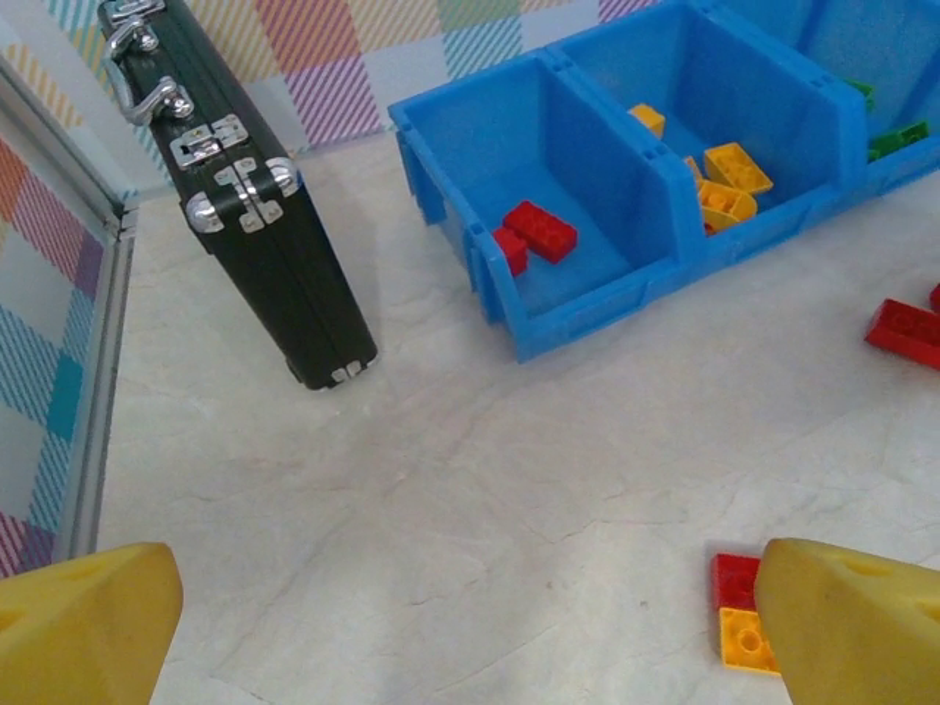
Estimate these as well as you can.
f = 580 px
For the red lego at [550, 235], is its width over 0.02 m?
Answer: yes
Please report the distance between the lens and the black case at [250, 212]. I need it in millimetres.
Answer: 311 mm
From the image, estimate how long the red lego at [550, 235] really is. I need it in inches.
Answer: 2.7 in
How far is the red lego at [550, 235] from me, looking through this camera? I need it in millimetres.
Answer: 512 mm
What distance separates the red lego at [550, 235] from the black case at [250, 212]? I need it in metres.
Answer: 0.280 m
